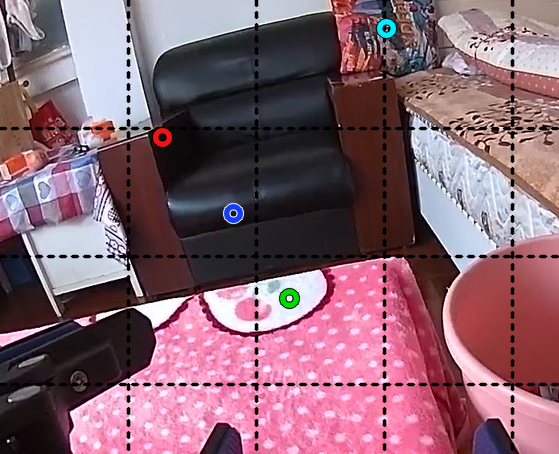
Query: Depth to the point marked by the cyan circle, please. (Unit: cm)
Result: About 169 cm.
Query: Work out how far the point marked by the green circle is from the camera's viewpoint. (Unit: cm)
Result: About 43 cm.
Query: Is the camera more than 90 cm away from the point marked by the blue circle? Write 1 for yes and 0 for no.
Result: 1
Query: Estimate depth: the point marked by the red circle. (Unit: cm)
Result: About 153 cm.
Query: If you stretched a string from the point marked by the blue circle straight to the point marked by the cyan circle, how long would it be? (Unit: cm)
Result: About 88 cm.
